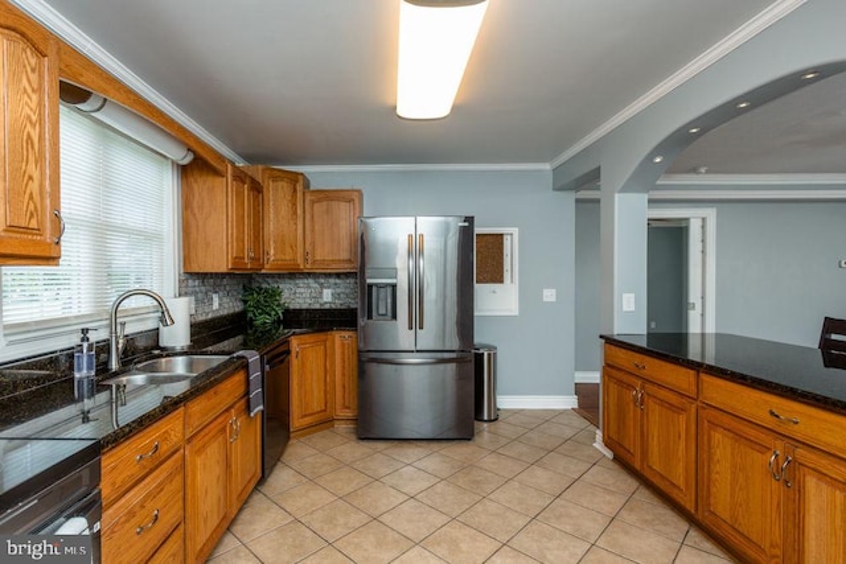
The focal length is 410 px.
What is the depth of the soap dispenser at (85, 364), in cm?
177.5
